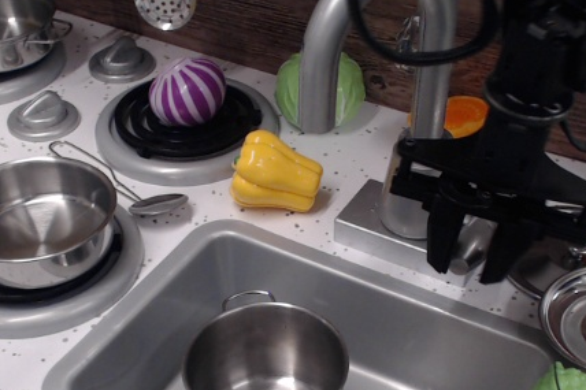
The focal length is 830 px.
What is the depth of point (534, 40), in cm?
34.1
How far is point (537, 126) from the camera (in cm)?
36.0
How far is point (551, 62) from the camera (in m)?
0.341
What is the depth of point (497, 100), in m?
0.366
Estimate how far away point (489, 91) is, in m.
0.370
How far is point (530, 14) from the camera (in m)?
0.349
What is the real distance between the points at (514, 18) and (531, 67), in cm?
2.1
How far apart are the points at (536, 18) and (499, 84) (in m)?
0.031
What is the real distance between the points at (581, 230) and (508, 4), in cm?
12.1
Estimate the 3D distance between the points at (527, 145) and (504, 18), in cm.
5.8
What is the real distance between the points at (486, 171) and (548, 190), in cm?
3.2
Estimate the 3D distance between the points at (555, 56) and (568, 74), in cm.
1.7
